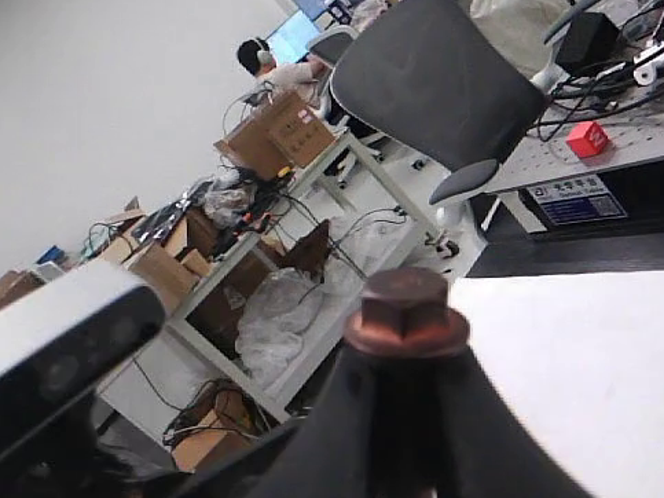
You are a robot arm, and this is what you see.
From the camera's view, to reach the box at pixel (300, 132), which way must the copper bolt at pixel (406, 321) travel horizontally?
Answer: left
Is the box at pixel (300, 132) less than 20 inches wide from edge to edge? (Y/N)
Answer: Y
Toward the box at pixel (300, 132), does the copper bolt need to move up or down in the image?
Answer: up
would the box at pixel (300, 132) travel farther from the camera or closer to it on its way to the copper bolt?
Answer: closer
